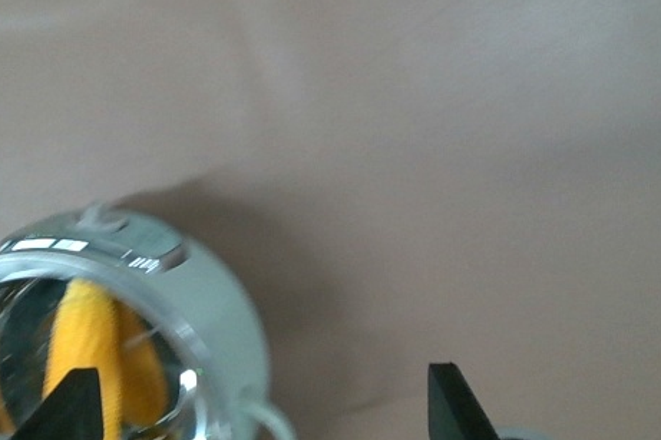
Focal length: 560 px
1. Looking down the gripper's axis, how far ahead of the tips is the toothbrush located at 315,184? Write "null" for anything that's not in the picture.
null
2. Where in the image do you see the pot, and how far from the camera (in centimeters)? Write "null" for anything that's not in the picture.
220,321, 36.7 cm
